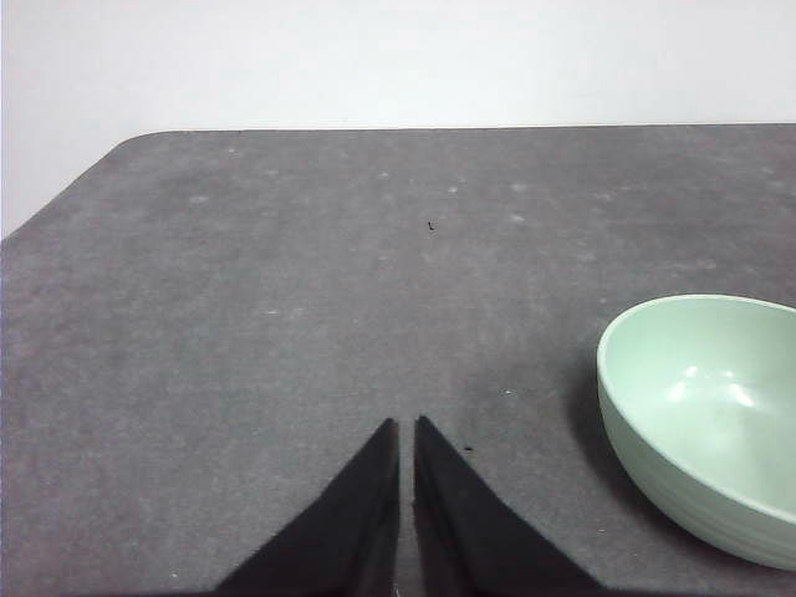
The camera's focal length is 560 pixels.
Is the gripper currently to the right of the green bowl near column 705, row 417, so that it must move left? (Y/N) N
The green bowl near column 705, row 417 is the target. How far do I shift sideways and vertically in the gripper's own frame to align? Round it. right: 15 cm, down: 8 cm
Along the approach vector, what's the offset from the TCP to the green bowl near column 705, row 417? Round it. 14 cm
